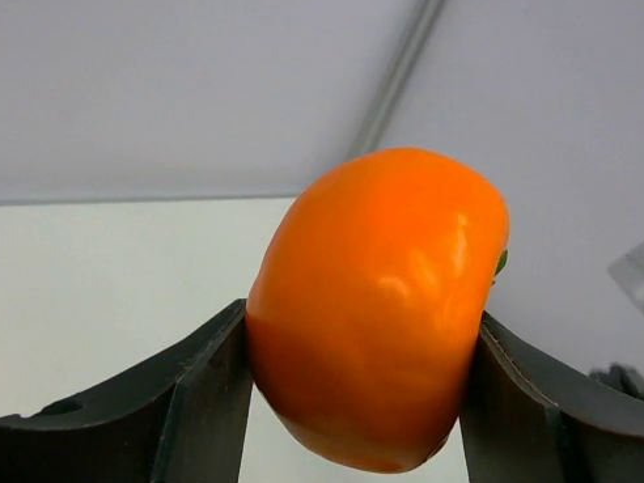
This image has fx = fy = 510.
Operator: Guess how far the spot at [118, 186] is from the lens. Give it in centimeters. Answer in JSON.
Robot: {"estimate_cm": 70.0}
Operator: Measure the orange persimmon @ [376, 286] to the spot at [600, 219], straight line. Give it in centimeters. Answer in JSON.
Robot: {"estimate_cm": 61.7}
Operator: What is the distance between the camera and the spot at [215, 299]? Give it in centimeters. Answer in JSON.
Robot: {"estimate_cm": 59.6}
